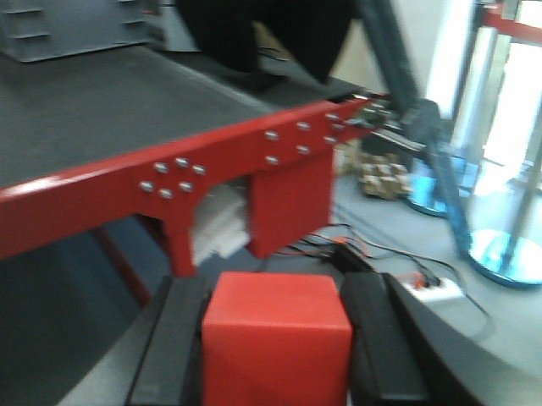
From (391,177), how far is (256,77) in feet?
3.286

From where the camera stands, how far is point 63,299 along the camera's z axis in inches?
55.31

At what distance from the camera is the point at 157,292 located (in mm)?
106

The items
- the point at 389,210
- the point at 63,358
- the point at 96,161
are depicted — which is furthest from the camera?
the point at 389,210

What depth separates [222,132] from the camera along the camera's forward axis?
78.6 cm

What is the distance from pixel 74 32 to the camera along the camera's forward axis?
117.2 cm

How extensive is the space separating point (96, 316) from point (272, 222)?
2.430ft

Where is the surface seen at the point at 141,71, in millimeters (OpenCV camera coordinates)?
(-347, -316, 1134)

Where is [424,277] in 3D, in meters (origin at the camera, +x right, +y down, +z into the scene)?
(0.501, 0.291, 1.368)

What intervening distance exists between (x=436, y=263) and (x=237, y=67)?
960mm

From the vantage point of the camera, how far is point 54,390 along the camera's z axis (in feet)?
3.646

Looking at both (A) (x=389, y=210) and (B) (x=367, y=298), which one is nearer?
(B) (x=367, y=298)

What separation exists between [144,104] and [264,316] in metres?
0.904

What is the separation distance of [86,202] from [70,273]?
984 mm

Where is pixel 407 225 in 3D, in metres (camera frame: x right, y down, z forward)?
(0.540, 0.145, 1.652)

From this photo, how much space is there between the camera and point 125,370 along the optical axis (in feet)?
0.259

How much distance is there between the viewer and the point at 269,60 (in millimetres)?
1260

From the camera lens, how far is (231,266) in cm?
147.9

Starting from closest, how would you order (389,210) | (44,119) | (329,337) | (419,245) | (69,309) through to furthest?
(329,337), (44,119), (69,309), (419,245), (389,210)

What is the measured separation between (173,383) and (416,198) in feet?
5.889

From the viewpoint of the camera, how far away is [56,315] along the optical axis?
134.8cm

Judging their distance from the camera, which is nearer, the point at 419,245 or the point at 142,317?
the point at 142,317

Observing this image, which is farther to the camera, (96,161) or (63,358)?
(63,358)
